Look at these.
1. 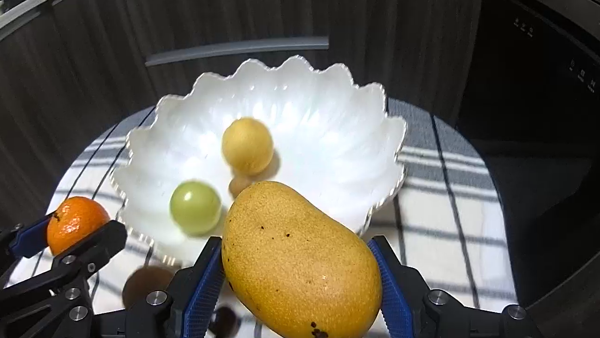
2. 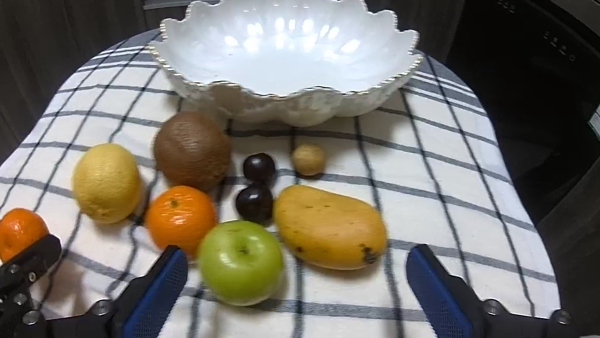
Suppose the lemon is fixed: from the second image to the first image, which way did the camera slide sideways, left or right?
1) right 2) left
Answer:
2
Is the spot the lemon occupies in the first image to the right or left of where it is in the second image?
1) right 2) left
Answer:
1
